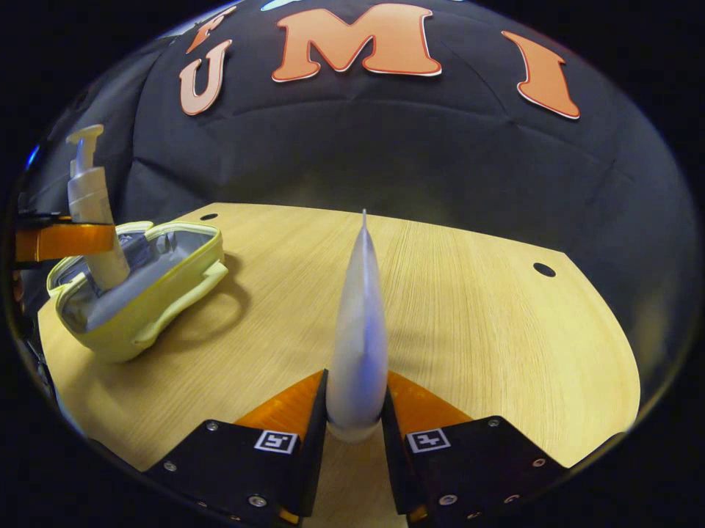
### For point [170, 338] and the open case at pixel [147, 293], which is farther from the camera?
In this photo, of point [170, 338] and the open case at pixel [147, 293], the more distant one is point [170, 338].

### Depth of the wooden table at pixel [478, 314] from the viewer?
The depth of the wooden table at pixel [478, 314] is 0.273 metres.

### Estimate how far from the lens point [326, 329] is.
The range from the camera to point [326, 329] is 0.254 metres.

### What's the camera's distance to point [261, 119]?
The depth of point [261, 119] is 0.445 metres.

